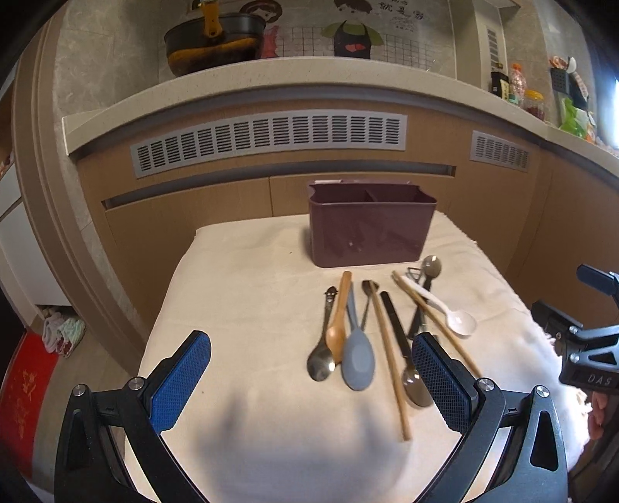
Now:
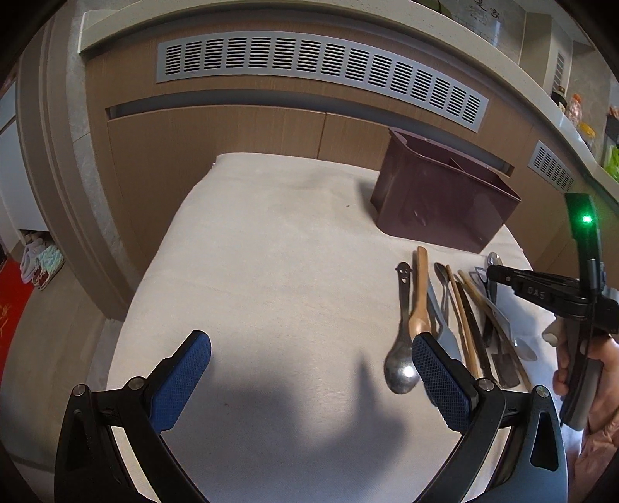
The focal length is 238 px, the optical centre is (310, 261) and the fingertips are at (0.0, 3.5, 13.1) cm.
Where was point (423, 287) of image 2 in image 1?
[343, 303]
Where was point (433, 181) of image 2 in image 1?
[343, 219]
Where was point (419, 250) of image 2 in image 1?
[344, 275]
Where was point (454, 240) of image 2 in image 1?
[388, 255]
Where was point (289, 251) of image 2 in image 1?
[243, 295]
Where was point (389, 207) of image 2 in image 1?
[316, 247]
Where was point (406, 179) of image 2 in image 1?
[318, 224]
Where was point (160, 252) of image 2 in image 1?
[160, 309]
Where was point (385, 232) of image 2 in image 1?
[320, 266]
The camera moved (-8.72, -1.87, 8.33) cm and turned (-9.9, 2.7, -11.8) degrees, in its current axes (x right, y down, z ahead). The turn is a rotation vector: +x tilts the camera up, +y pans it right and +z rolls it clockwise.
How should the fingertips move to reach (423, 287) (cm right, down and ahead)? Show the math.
Match in image 1: (343, 303)
Lens distortion: too large to triangulate
Depth by eye ≈ 21.0 cm
Right of the camera ≈ 10.9 cm
Down from the camera ≈ 2.5 cm
From the fingertips = (right, down, depth) - fingertips = (10.9, 2.5, 21.0) - (0.0, 3.5, 13.1) = (10.9, -1.0, 7.9) cm
Would the fingertips close on that exact spot? no
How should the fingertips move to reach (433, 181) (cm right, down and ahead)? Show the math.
Match in image 1: (343, 219)
Lens distortion: too large to triangulate
Depth by eye ≈ 20.9 cm
Right of the camera ≈ 12.4 cm
Down from the camera ≈ -8.1 cm
From the fingertips = (right, down, depth) - fingertips = (12.4, -8.1, 20.9) - (0.0, 3.5, 13.1) = (12.4, -11.6, 7.8) cm
Would the fingertips close on that exact spot? no
